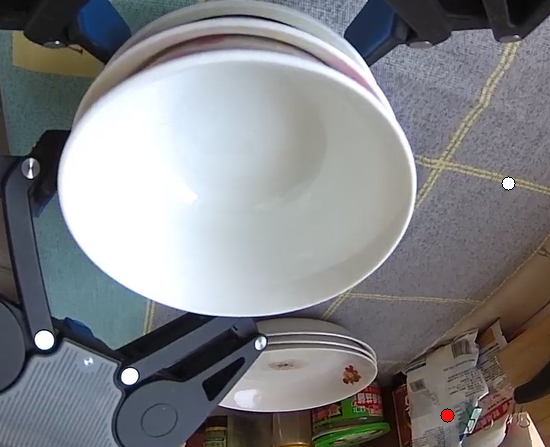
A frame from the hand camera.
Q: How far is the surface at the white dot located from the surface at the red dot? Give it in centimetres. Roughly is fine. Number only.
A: 31
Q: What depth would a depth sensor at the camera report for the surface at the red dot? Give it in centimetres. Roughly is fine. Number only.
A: 42
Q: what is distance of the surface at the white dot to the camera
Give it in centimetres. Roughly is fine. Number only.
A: 25
